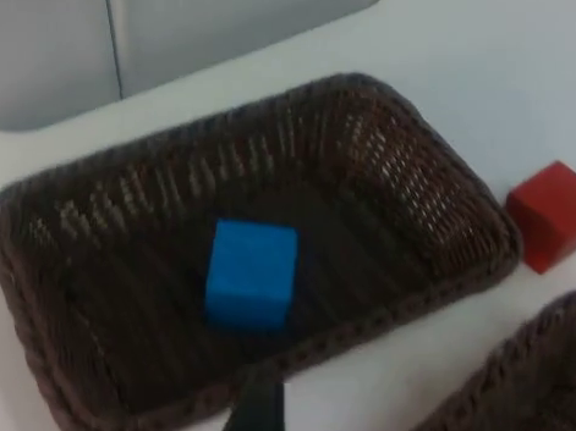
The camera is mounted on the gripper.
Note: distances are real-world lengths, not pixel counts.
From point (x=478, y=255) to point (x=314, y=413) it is 14.0cm.
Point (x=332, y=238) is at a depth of 51.6cm.
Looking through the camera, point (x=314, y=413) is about 45.3cm away.
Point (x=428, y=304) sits 42.9cm from the camera.
